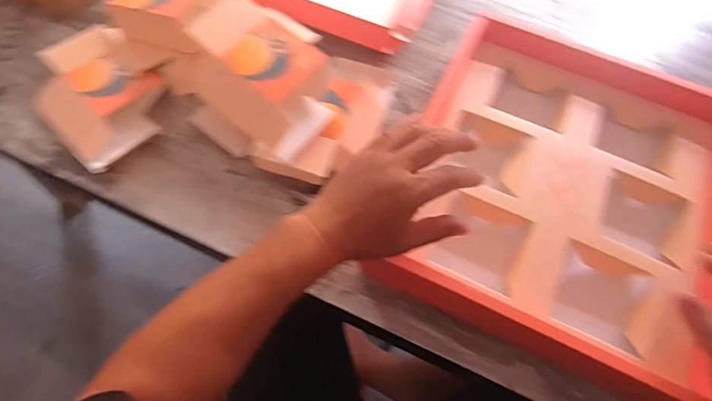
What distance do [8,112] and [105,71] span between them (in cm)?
12.8

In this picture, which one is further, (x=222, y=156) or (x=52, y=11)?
(x=52, y=11)

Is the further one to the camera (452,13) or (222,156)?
(452,13)

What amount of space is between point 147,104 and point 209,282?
0.896 ft

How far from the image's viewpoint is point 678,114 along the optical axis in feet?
1.864

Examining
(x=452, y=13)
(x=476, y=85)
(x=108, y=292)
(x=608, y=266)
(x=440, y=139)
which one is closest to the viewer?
(x=440, y=139)

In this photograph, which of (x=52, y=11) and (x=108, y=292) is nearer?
(x=52, y=11)

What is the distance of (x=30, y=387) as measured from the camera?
3.323ft

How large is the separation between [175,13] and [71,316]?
2.993ft

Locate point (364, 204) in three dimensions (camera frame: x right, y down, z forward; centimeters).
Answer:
(0.5, 0.3, 37.2)

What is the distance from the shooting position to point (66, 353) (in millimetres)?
1038

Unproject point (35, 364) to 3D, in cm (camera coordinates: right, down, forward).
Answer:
(-76.0, 38.9, 103.2)

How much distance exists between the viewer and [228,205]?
49.6cm

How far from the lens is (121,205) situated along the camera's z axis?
0.483 meters

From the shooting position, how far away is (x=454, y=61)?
57.3cm

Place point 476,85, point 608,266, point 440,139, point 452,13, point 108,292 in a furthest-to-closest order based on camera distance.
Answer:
point 108,292 → point 452,13 → point 476,85 → point 608,266 → point 440,139

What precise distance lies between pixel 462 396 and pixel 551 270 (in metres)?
0.307

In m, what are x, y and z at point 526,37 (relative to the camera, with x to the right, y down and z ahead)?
(0.207, -0.201, 0.586)

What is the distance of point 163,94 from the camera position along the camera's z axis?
1.742ft

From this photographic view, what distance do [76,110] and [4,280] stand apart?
89.3 centimetres

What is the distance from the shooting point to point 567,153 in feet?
1.763

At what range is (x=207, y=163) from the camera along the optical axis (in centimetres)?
51.4

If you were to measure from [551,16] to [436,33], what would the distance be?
0.178 m
